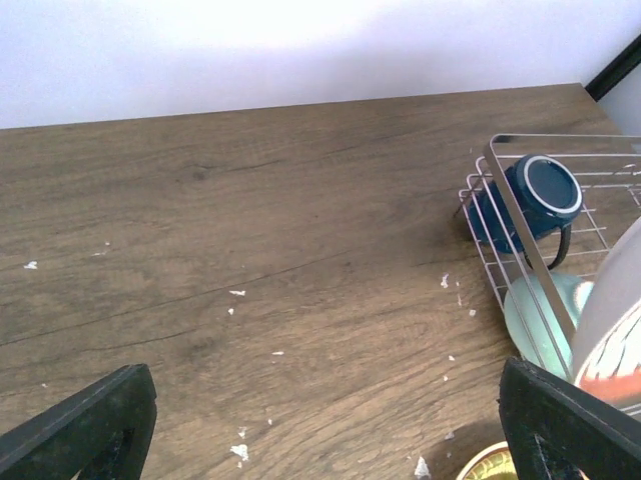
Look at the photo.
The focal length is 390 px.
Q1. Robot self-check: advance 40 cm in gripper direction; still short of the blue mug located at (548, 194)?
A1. No

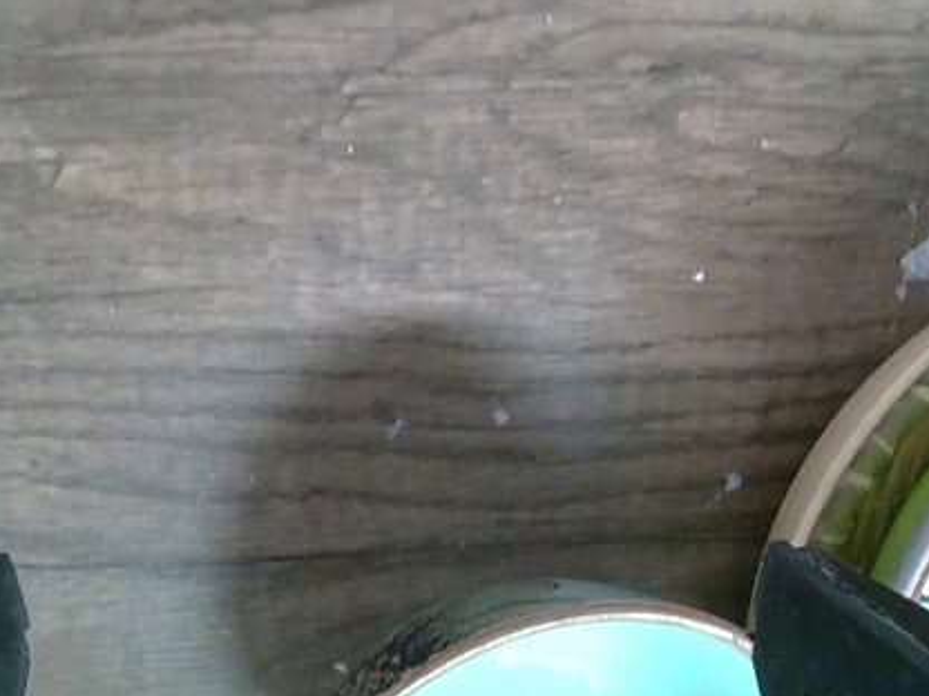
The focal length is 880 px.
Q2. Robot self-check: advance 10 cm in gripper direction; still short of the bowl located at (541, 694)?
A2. No

